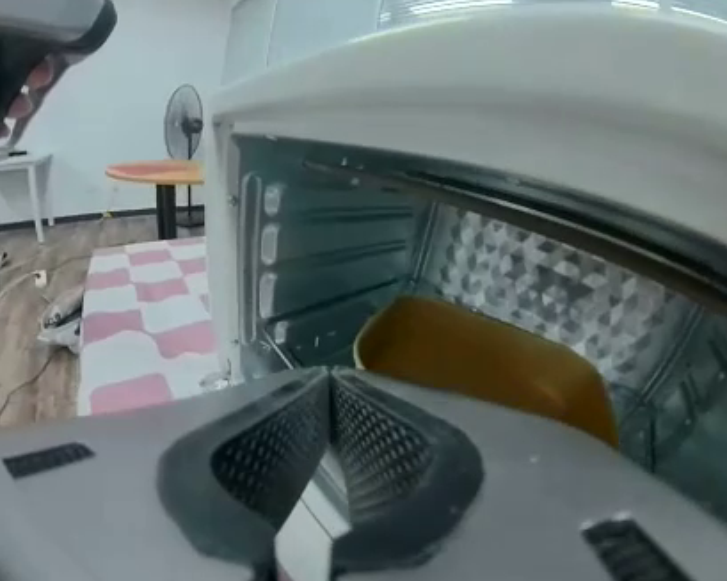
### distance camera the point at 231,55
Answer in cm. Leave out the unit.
177

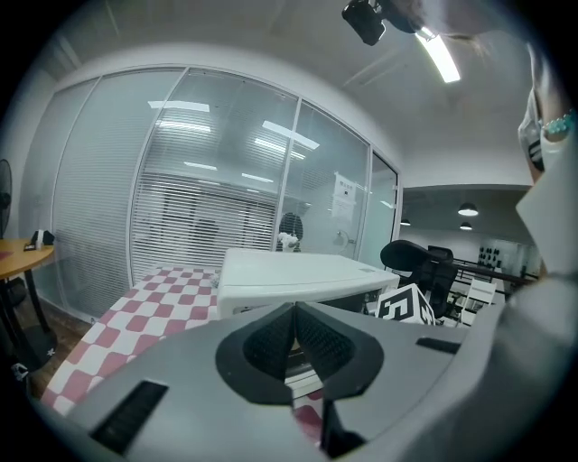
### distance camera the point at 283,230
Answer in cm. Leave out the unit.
108

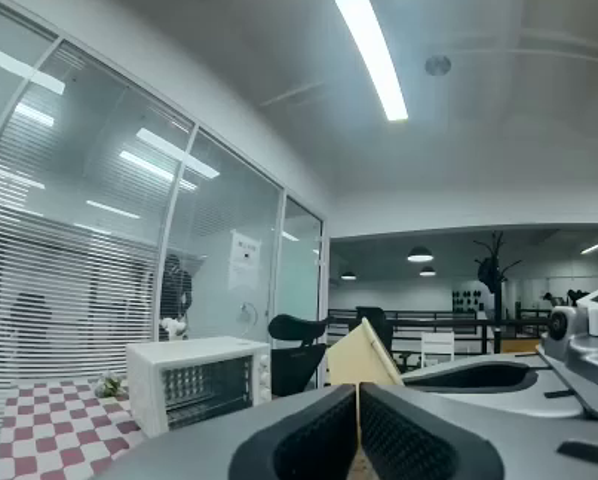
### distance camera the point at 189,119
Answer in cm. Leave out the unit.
151

